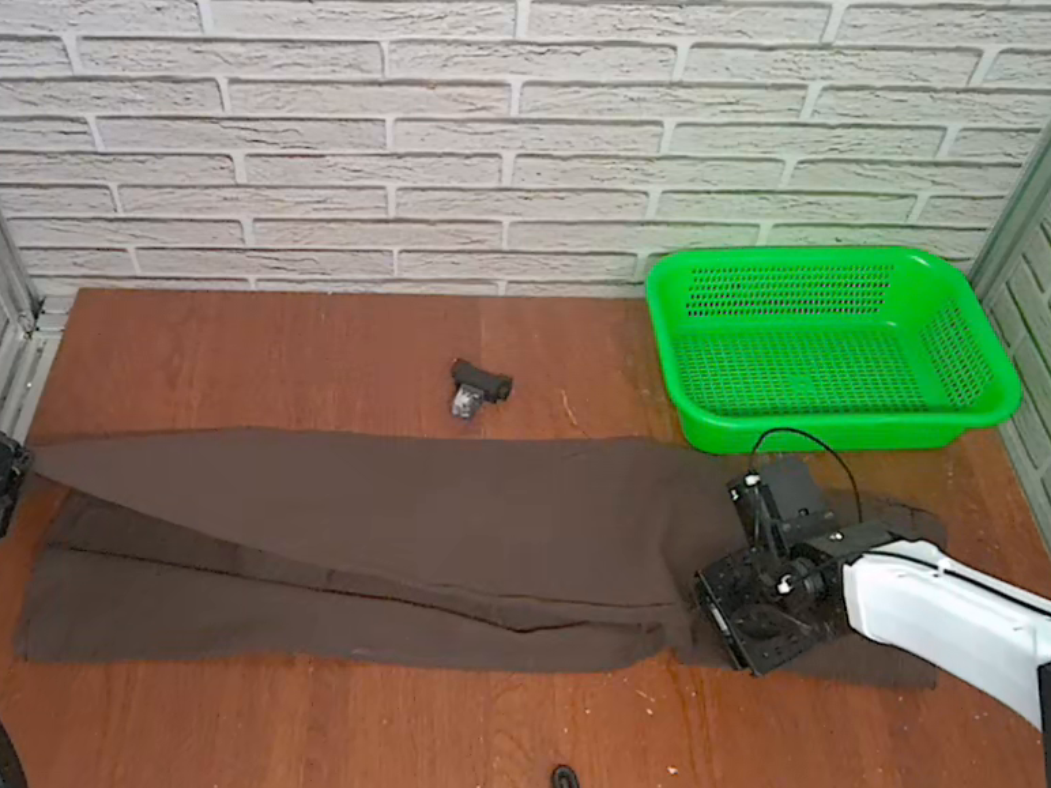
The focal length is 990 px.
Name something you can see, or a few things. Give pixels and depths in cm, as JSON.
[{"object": "green plastic basket", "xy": [873, 347], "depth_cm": 121.9}, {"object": "small black clamp part", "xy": [471, 387], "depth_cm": 113.7}]
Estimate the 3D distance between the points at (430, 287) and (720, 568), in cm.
56.2
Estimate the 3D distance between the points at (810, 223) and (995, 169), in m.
0.208
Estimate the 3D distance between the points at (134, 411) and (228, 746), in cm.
42.2
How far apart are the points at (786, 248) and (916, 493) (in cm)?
32.7
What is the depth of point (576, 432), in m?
1.125
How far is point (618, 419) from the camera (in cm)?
113.7
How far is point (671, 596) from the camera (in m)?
0.951
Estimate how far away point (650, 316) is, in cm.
112.0
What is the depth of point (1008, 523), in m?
1.059
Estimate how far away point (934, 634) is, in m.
0.604
